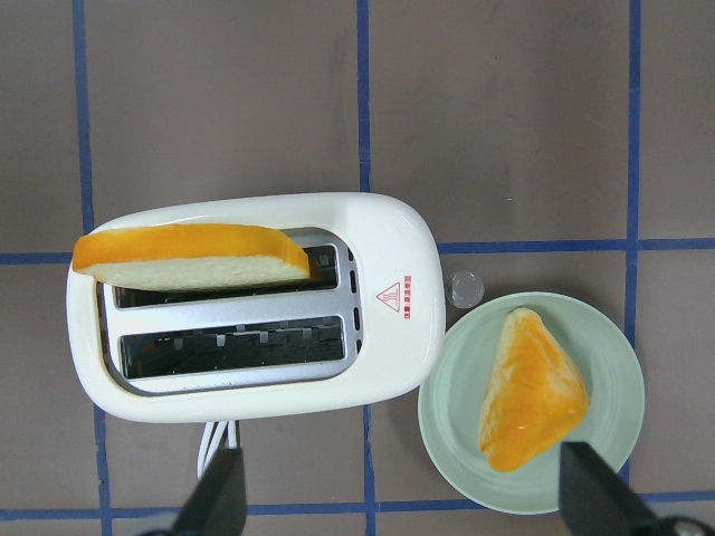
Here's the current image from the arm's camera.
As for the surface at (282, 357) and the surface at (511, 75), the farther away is the surface at (511, 75).
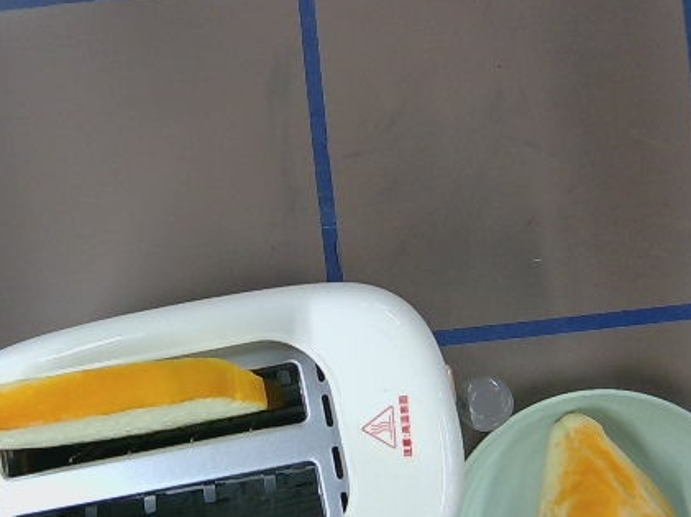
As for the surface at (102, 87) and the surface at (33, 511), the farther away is the surface at (102, 87).
